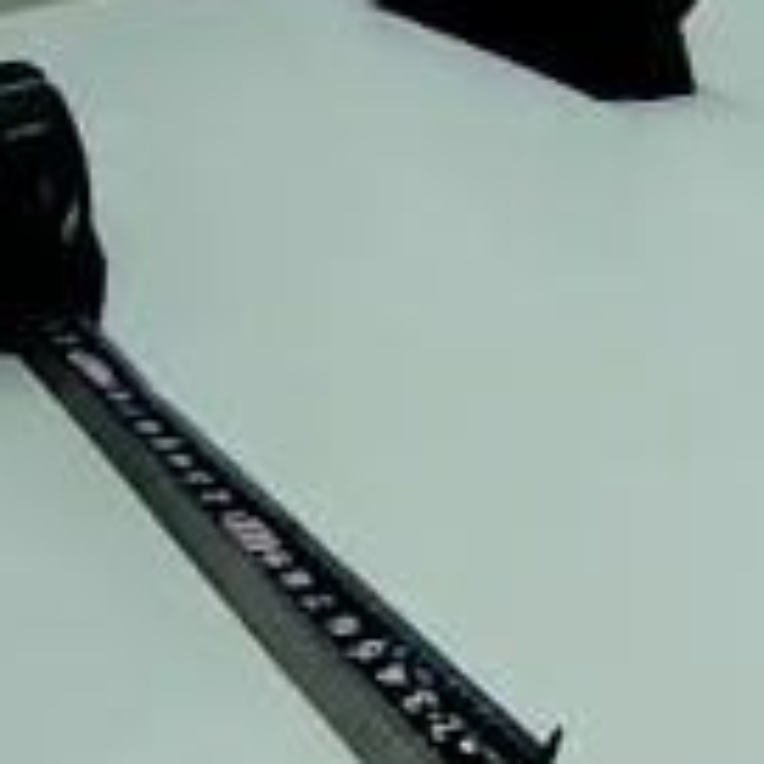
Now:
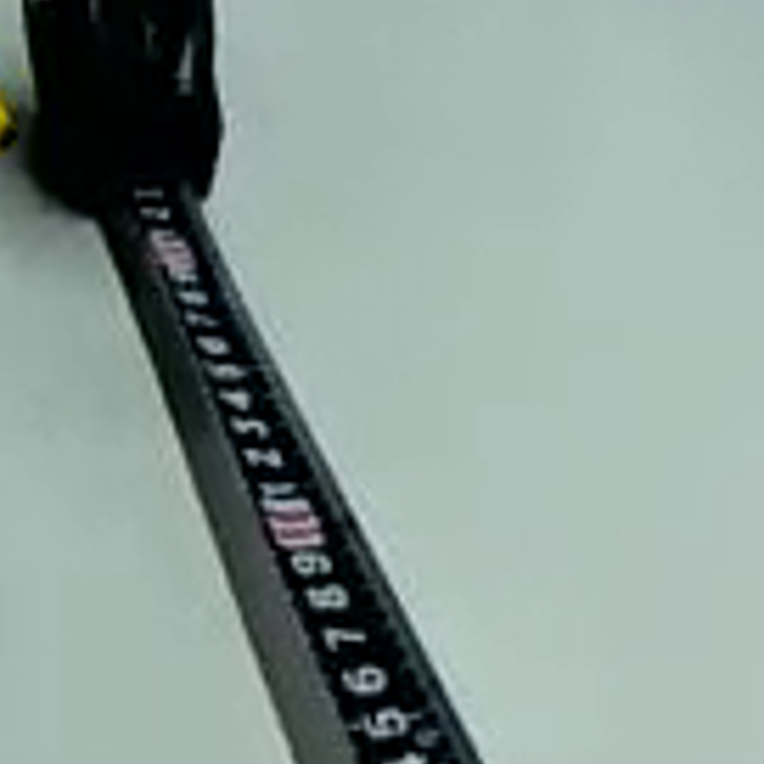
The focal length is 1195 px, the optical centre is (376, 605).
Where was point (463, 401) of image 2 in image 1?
[347, 439]
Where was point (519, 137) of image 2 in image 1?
[331, 240]
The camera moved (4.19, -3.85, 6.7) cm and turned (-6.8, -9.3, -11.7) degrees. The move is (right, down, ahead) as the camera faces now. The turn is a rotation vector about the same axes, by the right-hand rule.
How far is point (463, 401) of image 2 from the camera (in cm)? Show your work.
Match in image 1: (347, 439)
Lens distortion: small
Without the rotation = (347, 439) rotated by (6.8, 9.3, 11.7) degrees = (593, 307)
Disparity in x = 593 - 463 = 130 px
Pixels from centre = 593 - 376 = 217 px
Depth = (focal length × move right - pixels from centre × move ahead) / disparity = (1195 × 4.19 - 217 × 6.7) / 130 = (5007.05 - 1453.9) / 130 = 3553.15 / 130 = 27.3 cm
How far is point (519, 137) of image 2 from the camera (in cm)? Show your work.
Match in image 1: (331, 240)
Lens distortion: too large to triangulate
Depth ≈ 35.7 cm
